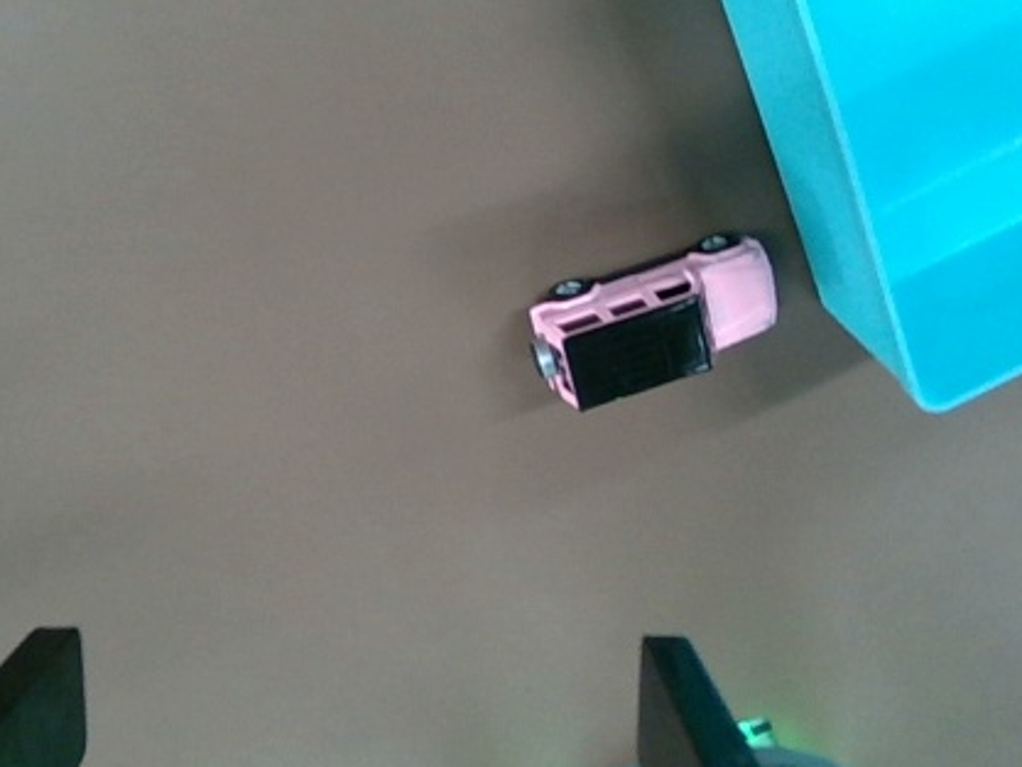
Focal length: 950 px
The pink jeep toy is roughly 0.06 meters across.
